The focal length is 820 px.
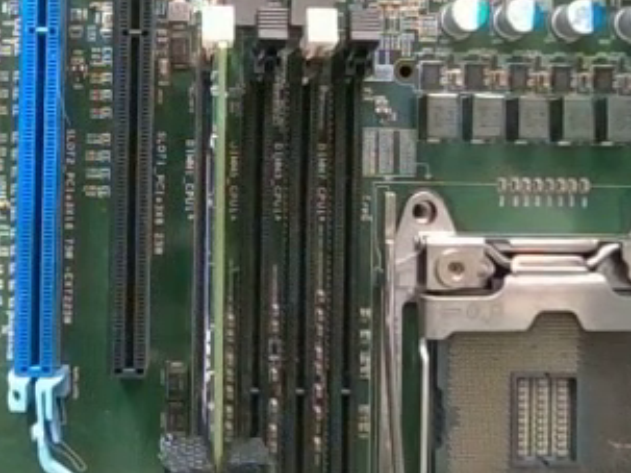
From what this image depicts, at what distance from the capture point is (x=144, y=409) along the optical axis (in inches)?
7.40

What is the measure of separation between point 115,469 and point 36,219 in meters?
0.060

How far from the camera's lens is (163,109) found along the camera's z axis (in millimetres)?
184

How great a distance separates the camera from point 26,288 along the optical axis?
173 mm

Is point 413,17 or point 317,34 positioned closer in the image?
point 317,34

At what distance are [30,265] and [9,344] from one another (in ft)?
0.070

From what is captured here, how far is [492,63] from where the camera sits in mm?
197

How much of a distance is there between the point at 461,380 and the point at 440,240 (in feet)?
0.106

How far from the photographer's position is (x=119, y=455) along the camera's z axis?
0.616 feet

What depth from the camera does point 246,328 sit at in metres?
0.189

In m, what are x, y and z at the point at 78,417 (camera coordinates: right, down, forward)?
(-0.054, 0.042, 0.185)

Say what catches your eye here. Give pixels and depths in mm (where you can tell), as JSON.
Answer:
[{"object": "ram", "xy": [221, 251]}, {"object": "socket", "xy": [544, 388], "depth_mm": 202}]

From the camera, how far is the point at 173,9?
0.183 metres

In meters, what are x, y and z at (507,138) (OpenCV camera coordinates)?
(0.044, -0.023, 0.199)

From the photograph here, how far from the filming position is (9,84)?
0.582ft

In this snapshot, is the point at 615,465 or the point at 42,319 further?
the point at 615,465

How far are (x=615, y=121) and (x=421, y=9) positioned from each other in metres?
0.051
